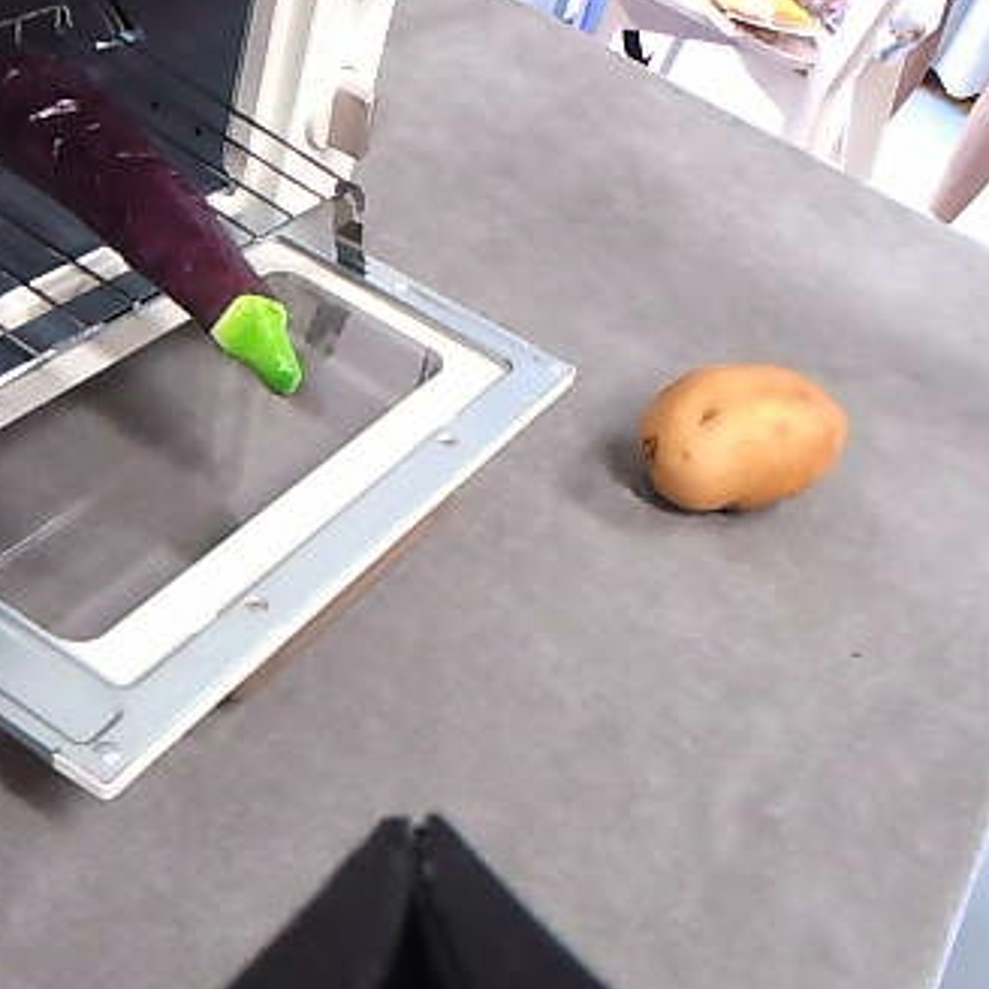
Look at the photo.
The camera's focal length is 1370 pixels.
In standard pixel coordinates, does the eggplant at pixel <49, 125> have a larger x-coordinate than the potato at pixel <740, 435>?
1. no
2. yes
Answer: 1
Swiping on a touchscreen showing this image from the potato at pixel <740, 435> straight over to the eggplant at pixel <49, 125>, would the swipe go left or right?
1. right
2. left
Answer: 2
